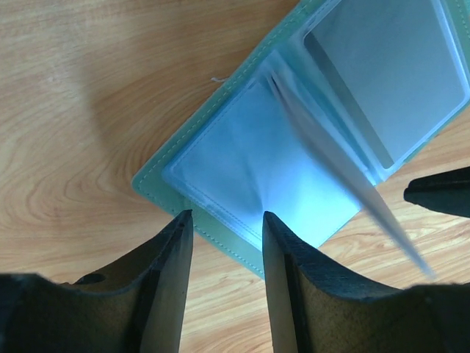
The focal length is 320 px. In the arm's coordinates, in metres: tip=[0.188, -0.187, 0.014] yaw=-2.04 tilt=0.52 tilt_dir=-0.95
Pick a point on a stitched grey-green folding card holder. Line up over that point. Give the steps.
Stitched grey-green folding card holder: pixel (151, 185)
Where the gripper would land: (224, 212)
Gap right in the picture ≈ -0.032 m
Gap up in the picture ≈ 0.017 m
Picture right, in the arm's axes = (cos(yaw), sin(yaw)) = (cos(-2.04), sin(-2.04)) = (-0.452, -0.892)
Picture up, in the arm's axes = (-sin(yaw), cos(yaw)) = (0.892, -0.452)
Move = gap right * picture right + gap up * picture up = -0.032 * (-0.452, -0.892) + 0.017 * (0.892, -0.452) = (0.030, 0.021) m
New position = tip + move = (0.188, -0.187) + (0.030, 0.021) = (0.218, -0.166) m
Length of the move = sqrt(0.030^2 + 0.021^2) = 0.037 m
Lined up already (within 0.02 m)? 0.037 >= 0.02, so no
